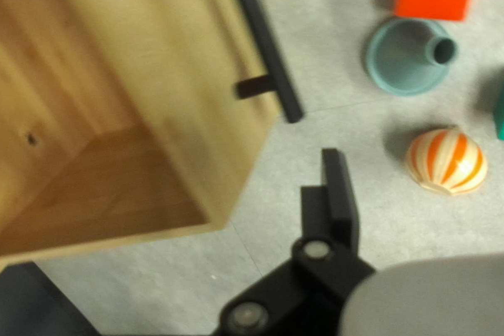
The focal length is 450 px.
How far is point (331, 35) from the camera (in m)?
0.30
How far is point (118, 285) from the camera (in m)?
0.55
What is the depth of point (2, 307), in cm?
62.3
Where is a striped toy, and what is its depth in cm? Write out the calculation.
Location: (447, 162)
Opposite edges: (417, 137), (476, 188)
Size in pixels = √((476 − 417)² + (188 − 137)²) = 78 px
Real size ≈ 5.1 cm
Depth = focal length × real size ÷ size in pixels = 450 × 5.1 ÷ 78 = 29.4 cm
